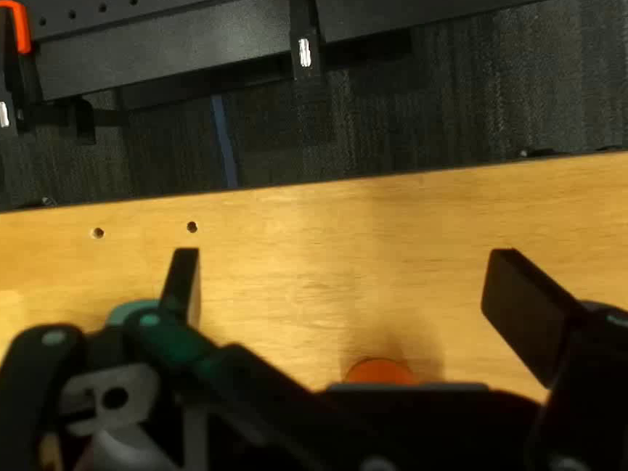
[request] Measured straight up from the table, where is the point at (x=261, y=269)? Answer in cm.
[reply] Measured up from the table, the point at (x=261, y=269) is at 0.0 centimetres.
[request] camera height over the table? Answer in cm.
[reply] The lens's height over the table is 41.0 centimetres.
